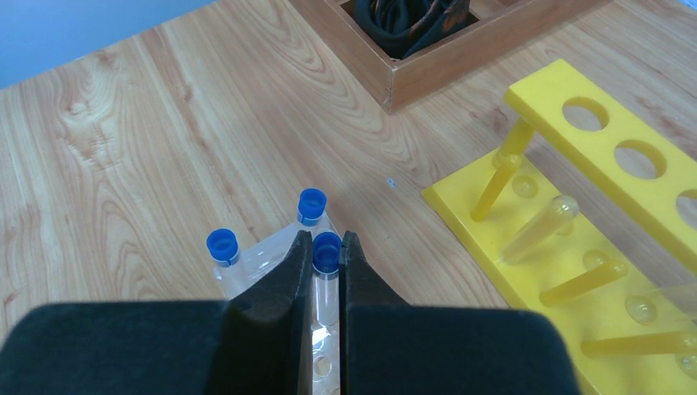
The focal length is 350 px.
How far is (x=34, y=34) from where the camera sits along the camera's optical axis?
0.340 metres

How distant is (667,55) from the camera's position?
309 mm

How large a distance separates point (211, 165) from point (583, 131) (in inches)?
9.76

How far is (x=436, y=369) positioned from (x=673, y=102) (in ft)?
1.231

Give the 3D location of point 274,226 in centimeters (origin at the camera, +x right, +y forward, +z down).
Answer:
(-5.0, 25.4, 2.2)

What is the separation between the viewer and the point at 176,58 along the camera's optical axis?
33.9 cm

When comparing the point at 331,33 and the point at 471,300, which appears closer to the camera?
the point at 471,300

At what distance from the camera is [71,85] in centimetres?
32.9

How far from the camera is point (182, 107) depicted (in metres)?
0.310

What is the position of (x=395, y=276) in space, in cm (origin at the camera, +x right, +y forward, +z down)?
(3.3, 23.3, 5.4)

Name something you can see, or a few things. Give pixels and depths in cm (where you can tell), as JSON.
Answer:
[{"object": "yellow rack", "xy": [592, 132]}, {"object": "blue cap", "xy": [326, 251], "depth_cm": 12.4}]

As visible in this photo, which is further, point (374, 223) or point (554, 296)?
point (374, 223)

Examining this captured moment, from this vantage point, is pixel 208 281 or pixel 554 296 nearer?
pixel 554 296

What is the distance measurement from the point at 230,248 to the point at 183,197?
0.443 feet

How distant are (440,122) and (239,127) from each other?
0.546 feet

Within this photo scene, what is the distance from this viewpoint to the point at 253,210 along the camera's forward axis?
261mm

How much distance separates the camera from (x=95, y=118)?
31.0cm

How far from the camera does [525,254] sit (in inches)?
8.69
